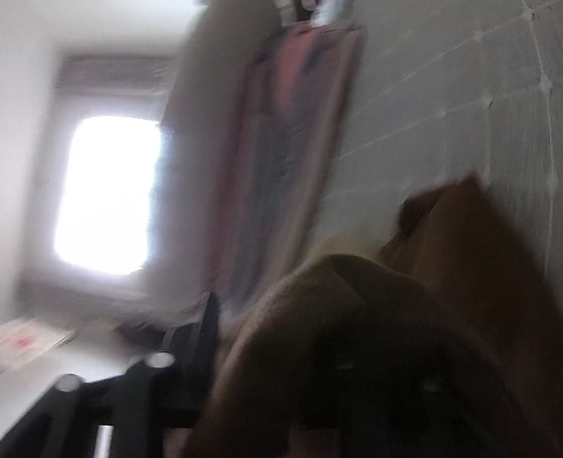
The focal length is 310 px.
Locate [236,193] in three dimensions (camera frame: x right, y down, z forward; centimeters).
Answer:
(-10.5, -8.4, 71.9)

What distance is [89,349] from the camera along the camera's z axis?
6.556 feet

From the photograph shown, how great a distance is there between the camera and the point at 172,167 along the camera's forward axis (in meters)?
0.655

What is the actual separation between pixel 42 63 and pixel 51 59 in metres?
0.150

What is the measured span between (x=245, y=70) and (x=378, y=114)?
32.4 centimetres

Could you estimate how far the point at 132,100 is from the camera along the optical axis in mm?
2410

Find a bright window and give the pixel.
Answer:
[106,193]

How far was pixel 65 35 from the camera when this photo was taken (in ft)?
6.338

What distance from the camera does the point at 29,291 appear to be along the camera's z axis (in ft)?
7.022

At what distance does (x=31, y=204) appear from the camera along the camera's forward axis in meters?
2.191

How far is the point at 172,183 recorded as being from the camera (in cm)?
67.2

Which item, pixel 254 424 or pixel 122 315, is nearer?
pixel 254 424

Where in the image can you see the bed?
(499,68)

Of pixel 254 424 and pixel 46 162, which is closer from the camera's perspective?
pixel 254 424

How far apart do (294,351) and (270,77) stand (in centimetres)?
63.5

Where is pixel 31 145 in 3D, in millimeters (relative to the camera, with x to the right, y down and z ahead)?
(-2273, -783, 2064)

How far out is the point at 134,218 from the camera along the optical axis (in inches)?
95.22

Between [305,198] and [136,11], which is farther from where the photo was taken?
[136,11]

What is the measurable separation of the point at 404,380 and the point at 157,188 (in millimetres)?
689
